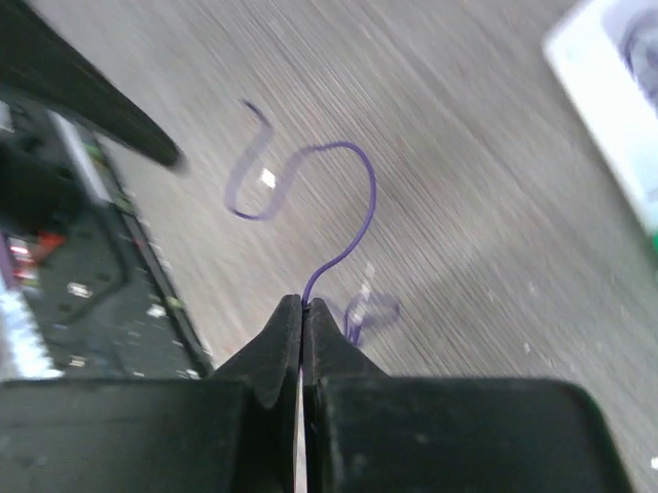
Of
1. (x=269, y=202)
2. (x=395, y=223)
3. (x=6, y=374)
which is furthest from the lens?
(x=6, y=374)

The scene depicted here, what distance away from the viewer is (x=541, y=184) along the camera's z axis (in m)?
0.272

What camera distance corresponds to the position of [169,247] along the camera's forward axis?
0.326m

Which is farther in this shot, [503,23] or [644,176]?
[503,23]

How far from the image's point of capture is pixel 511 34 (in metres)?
0.296

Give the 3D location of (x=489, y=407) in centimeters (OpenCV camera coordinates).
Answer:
(1.2, 1.2, 3.3)

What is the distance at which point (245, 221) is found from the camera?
0.315 metres

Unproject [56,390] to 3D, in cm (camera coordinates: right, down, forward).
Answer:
(-2.1, 1.1, 3.2)

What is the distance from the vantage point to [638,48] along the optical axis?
267 mm

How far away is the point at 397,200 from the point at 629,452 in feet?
0.612

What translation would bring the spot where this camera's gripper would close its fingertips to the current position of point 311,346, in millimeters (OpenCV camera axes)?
(5, 2, -52)

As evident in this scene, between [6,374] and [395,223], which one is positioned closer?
[395,223]

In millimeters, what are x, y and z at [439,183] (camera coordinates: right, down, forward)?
(70, -40, 288)

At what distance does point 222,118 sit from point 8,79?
275 mm

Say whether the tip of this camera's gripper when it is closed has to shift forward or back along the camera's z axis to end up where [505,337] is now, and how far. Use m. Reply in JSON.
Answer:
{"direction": "forward", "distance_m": 0.111}

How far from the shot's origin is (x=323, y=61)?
1.069 feet

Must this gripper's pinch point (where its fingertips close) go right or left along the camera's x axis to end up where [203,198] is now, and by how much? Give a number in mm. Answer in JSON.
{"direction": "left", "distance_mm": 84}

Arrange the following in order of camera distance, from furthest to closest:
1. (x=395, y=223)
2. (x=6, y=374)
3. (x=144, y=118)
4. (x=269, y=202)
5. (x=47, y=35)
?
(x=6, y=374), (x=269, y=202), (x=395, y=223), (x=144, y=118), (x=47, y=35)

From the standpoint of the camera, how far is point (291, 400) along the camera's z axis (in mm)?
63

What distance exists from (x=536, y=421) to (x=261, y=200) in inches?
11.56

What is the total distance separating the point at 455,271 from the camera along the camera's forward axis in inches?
10.80

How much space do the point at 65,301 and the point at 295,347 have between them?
305 millimetres

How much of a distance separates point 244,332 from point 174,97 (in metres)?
0.198

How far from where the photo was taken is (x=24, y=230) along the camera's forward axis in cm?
32.1

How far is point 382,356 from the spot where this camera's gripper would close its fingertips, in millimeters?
141

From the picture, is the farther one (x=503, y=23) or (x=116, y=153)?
(x=116, y=153)

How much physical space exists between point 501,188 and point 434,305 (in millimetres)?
83
